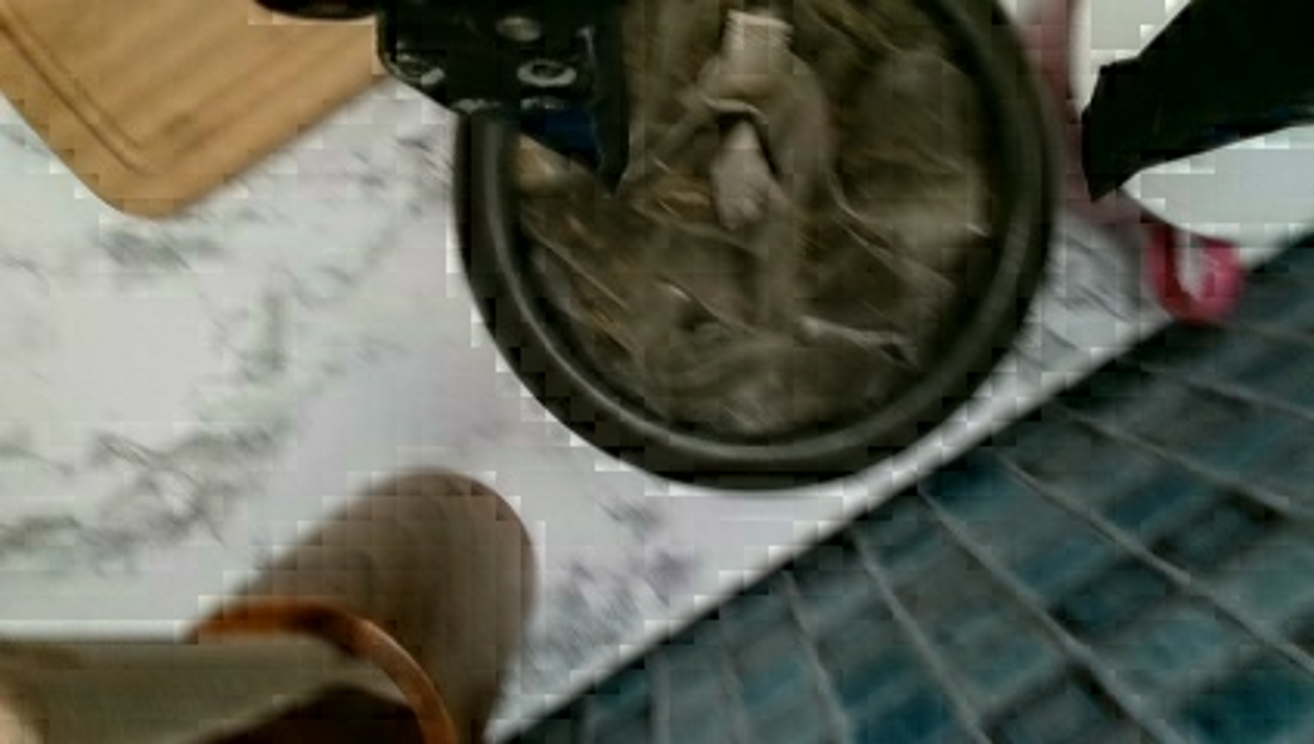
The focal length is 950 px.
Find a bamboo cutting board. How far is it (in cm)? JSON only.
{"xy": [162, 88], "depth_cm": 35.7}
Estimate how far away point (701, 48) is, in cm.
22.1
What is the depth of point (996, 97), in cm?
23.5
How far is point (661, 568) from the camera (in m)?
0.397
